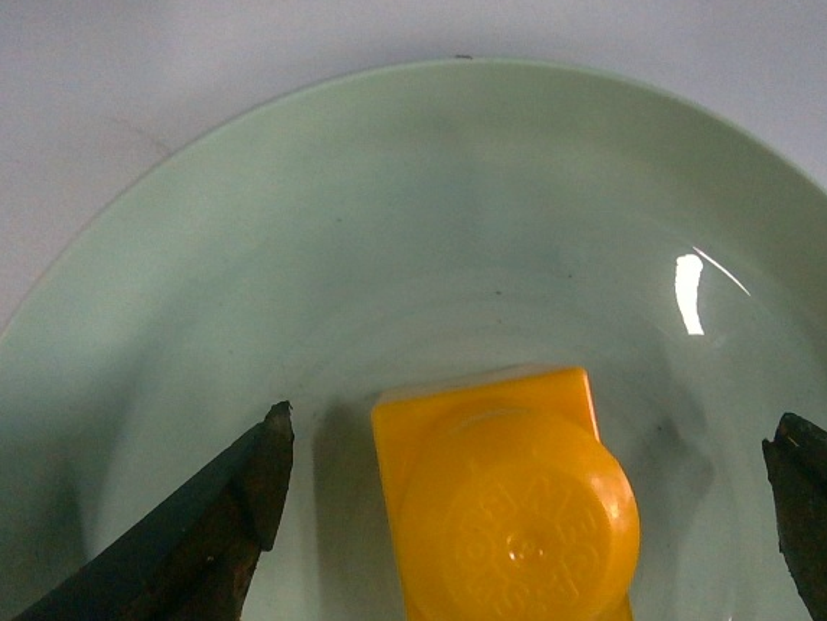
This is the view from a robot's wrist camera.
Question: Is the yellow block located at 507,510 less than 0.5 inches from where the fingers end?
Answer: No

